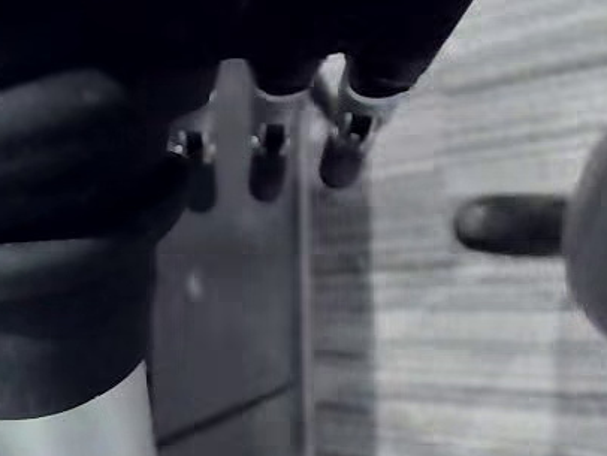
Distance of point (115, 245) from the lens (cm)? Roughly is fine. Digits only.
6
What is the depth value of point (516, 343) (cm)? Roughly is fine. Digits only.
54
Which object lies further away from the lens, point (109, 293) or point (434, 27)?
point (434, 27)
how far apart point (543, 428) and point (115, 245)
Answer in cm. Roughly is fine. Digits only.
59
Is point (274, 181) set back farther from the camera than point (513, 299)? Write 1 for yes and 0 for no.
0
What's the distance to point (543, 428) from the camera position (cm)? Roughly is fine. Digits only.
53
